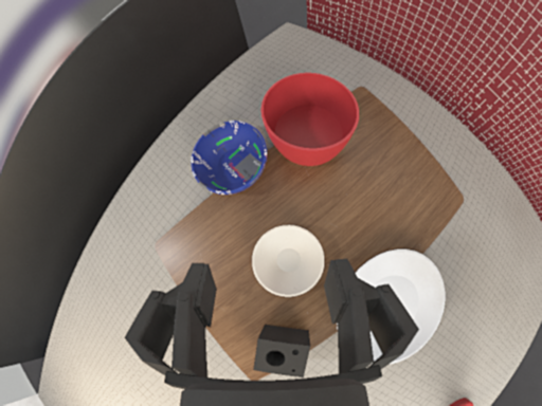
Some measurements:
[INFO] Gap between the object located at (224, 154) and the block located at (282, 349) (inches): 7.3
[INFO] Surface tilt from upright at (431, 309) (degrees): 57
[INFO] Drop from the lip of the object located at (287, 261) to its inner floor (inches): 1.0
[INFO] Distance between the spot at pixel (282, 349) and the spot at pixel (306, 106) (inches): 14.0
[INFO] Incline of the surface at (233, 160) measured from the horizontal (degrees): 0
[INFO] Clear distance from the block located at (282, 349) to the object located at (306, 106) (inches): 9.0
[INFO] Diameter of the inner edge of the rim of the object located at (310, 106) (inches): 4.8
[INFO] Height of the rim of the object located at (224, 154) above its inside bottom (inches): 1.6
